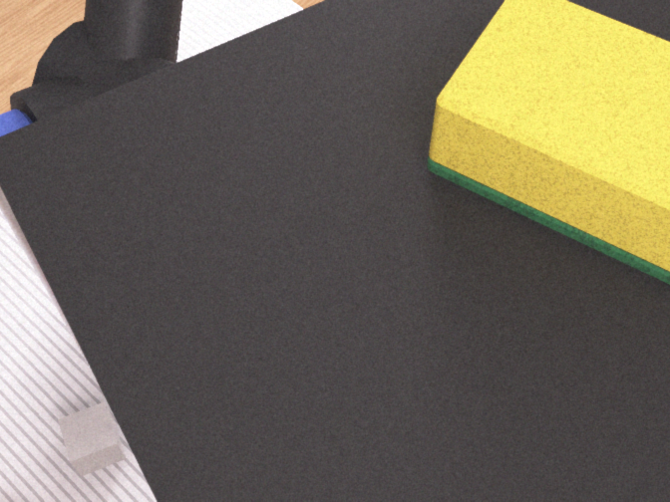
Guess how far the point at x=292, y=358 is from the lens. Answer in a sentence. Its depth is about 30.0 centimetres.
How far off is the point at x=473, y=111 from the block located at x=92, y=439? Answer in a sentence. My estimate is 58.9 centimetres.
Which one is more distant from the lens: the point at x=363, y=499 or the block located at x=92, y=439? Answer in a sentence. The block located at x=92, y=439 is the more distant one.
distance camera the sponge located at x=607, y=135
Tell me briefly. Close to 29.7 centimetres.
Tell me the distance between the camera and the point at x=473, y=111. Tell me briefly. Around 30.2 centimetres.
